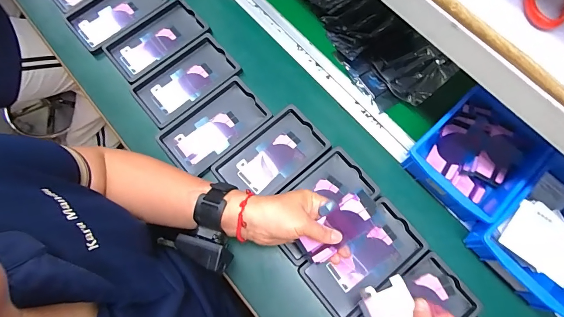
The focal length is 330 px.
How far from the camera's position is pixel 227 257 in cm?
38.5

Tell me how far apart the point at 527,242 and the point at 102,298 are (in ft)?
1.510

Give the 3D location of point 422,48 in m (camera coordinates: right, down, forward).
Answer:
(0.224, -0.175, 0.521)

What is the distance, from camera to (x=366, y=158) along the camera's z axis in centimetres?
51.3

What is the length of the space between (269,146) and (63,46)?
0.385 metres

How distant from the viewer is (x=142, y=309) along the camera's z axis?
26.7cm

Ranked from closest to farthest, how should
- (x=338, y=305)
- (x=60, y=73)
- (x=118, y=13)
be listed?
1. (x=338, y=305)
2. (x=118, y=13)
3. (x=60, y=73)

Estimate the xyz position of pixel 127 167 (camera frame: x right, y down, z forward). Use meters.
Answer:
(-0.191, 0.011, 0.404)

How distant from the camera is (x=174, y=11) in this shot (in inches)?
22.35

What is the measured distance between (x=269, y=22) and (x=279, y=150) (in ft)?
0.797

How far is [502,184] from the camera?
45.6cm

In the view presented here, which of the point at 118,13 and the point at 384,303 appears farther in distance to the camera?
the point at 118,13

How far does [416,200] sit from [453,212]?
5.1cm

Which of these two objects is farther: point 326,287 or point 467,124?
point 467,124

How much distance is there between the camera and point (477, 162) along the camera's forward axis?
0.465 m

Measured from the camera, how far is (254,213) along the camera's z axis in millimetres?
373

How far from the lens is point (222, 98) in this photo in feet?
1.711

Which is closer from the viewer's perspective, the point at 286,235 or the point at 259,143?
the point at 286,235

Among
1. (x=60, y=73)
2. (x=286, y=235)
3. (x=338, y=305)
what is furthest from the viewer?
(x=60, y=73)

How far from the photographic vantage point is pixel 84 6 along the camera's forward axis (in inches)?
22.24

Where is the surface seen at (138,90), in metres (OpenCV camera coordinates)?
(-0.227, -0.108, 0.517)

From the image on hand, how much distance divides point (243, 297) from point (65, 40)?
504 mm

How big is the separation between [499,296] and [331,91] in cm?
37.2
